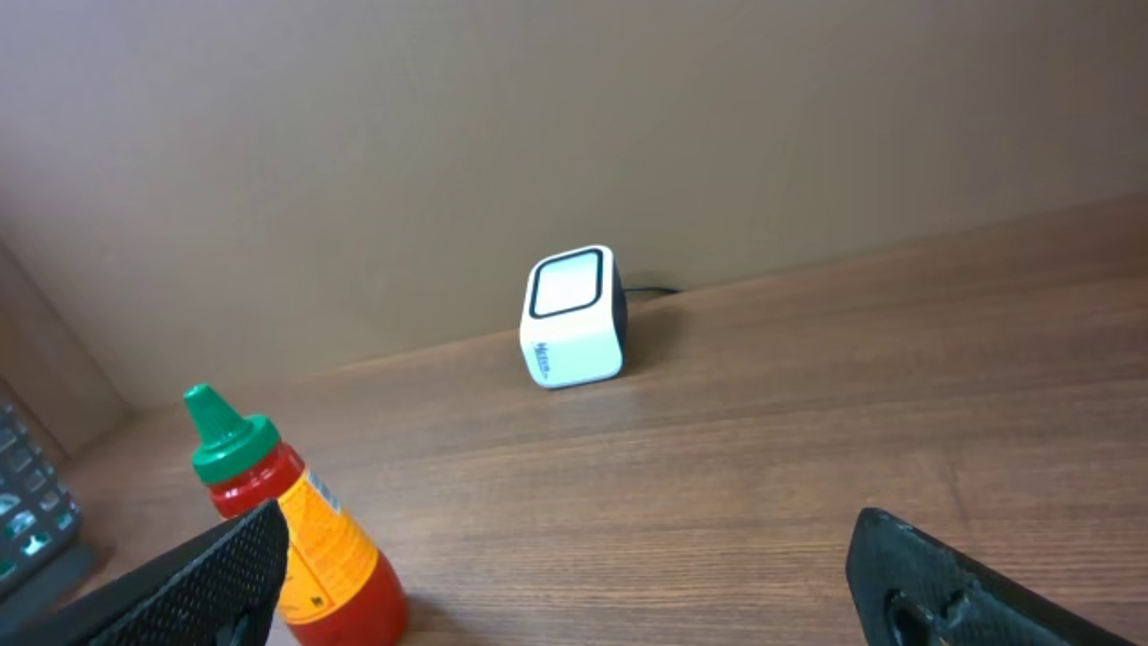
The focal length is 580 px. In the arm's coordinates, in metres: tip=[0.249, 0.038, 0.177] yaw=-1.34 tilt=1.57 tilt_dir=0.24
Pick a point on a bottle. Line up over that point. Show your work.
Bottle: pixel (341, 607)
Spot straight below the gripper: below the picture
Error right in the picture ≈ -0.181 m
Error up in the picture ≈ 0.144 m
Picture right, in the arm's axes = (cos(yaw), sin(yaw)) = (cos(-1.34), sin(-1.34)) = (0.229, -0.973)
Picture up, in the arm's axes = (-sin(yaw), cos(yaw)) = (0.973, 0.229)
Move = error right × picture right + error up × picture up = -0.181 × (0.229, -0.973) + 0.144 × (0.973, 0.229) = (0.099, 0.209) m
Goal = tip + move = (0.249, 0.038) + (0.099, 0.209) = (0.348, 0.247) m
Distance to move = √(0.099² + 0.209²) = 0.231 m
Lined up already (within 0.02 m)? 0.231 ≥ 0.02, so no
